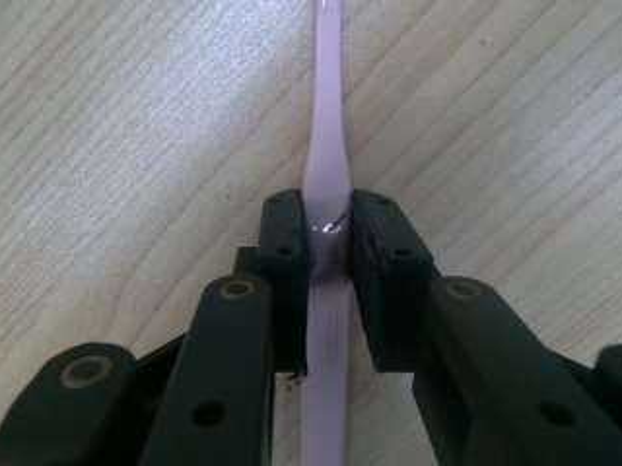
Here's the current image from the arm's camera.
**Question:** How far off is the pale pink toothbrush near (x=327, y=146) from whoever took this picture? Use centimetres. A rough figure will do. Digits only.
**Answer:** 10

**Question:** Distance of the point at (x=422, y=78) from the lens? Use centimetres. A rough figure will do. Digits only.
**Answer:** 10

**Question:** What distance separates the point at (x=543, y=103) from the camera? Use centimetres. A rough figure will do. Digits only.
**Answer:** 10

**Question:** Who's closer to the camera, the point at (x=381, y=305) or the point at (x=193, y=202)?
**Answer:** point at (x=381, y=305)

